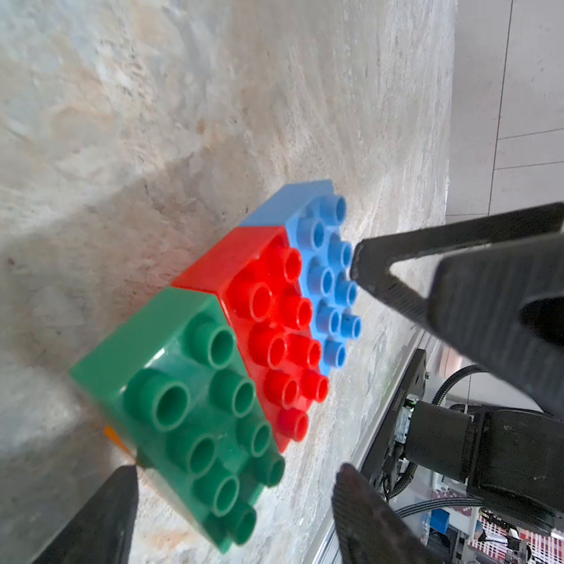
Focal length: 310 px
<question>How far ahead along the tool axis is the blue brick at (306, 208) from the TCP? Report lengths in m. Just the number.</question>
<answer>0.050</answer>
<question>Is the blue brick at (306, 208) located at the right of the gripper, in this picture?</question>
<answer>Yes</answer>
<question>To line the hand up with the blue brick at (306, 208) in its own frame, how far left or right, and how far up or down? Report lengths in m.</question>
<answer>right by 0.025, up by 0.063</answer>
